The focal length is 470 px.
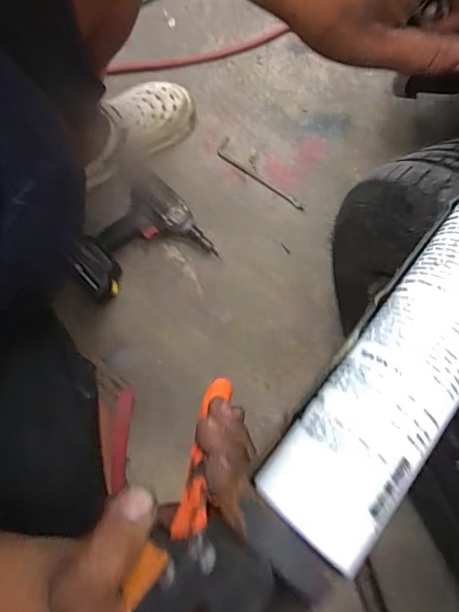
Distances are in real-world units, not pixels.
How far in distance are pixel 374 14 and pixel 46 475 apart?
47.4 cm

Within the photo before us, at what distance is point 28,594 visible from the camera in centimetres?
32.9

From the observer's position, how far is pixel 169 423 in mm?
804

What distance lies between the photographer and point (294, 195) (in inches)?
33.73

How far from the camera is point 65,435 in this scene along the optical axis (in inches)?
19.56

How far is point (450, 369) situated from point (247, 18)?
886 mm

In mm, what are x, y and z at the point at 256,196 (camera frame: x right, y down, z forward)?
(51, -207, 862)

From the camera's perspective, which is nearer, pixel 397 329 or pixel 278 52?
pixel 397 329

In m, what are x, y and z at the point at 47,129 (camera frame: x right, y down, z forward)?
(-0.178, -0.173, 0.440)

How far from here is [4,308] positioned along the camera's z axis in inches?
20.23

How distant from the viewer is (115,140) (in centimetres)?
79.9

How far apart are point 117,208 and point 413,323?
2.368 ft

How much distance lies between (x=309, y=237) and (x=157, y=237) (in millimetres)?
280

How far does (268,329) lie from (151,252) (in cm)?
25.4

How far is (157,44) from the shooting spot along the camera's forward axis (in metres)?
0.86

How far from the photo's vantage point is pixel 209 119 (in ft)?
2.82

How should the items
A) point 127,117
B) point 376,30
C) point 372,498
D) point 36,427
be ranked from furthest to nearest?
1. point 127,117
2. point 36,427
3. point 376,30
4. point 372,498

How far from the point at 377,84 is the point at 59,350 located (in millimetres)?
736

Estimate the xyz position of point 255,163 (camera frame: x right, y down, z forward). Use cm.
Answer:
(4.9, -27.2, 85.9)

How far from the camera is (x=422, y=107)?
82.5 cm

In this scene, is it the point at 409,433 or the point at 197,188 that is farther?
the point at 197,188

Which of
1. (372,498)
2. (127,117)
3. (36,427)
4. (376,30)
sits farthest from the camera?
(127,117)

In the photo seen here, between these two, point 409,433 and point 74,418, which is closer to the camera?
point 409,433
